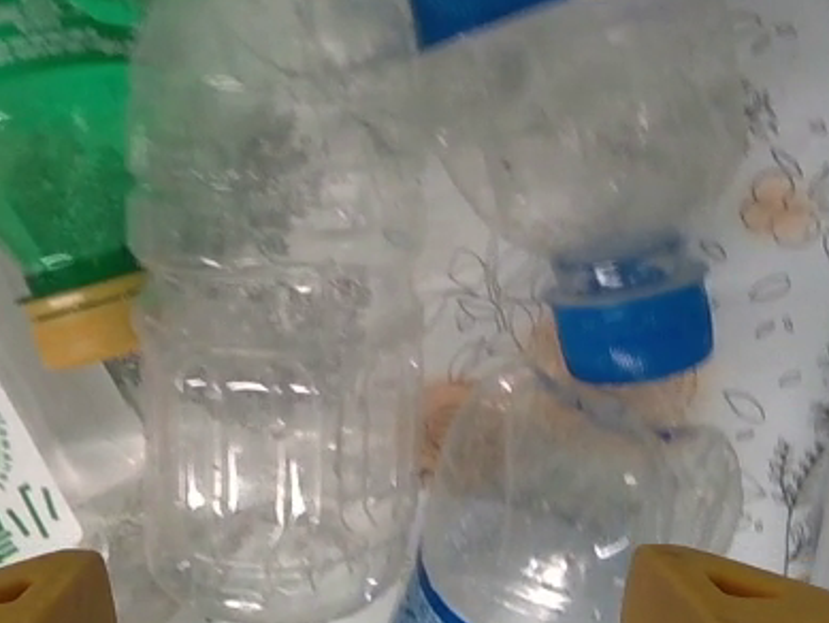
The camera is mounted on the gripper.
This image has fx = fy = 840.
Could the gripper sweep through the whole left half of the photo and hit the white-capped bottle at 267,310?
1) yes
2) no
1) yes
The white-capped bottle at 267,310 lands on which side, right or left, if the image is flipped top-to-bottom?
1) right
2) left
2) left
